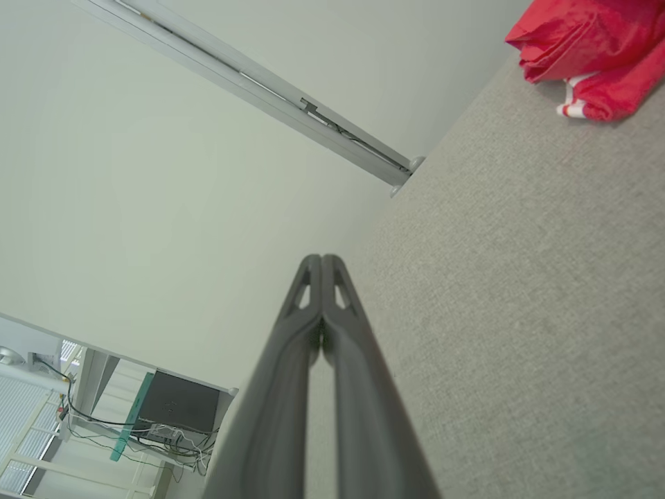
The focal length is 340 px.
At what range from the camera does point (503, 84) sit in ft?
1.071

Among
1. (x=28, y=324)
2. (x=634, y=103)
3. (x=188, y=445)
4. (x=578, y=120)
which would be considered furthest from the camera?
(x=188, y=445)

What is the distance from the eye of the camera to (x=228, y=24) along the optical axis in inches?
22.02

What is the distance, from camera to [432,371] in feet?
0.764

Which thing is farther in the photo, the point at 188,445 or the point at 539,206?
the point at 188,445

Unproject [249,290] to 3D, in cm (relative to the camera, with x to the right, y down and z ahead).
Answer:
(-22.9, 11.0, 92.5)

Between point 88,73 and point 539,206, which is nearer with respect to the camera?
point 539,206

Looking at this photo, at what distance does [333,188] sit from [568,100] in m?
0.540

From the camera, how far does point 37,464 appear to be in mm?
2289

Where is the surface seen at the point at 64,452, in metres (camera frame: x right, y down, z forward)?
(-2.053, 1.558, 2.472)

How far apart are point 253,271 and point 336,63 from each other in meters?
0.528

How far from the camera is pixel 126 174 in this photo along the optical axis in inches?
28.27

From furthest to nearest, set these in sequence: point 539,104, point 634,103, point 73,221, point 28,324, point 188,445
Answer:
point 188,445, point 28,324, point 73,221, point 539,104, point 634,103

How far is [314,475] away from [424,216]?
25.8 cm

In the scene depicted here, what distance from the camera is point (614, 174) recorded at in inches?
7.15

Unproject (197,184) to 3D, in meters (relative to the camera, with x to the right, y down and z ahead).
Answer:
(-0.294, -0.143, 0.730)

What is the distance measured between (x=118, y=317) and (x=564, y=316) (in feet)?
3.740

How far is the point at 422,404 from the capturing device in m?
0.229

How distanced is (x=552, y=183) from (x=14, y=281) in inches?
49.52

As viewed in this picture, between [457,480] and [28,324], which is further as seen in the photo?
[28,324]

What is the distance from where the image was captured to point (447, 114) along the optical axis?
2.141ft

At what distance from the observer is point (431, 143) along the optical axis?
689 millimetres

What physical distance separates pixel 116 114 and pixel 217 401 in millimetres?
2151
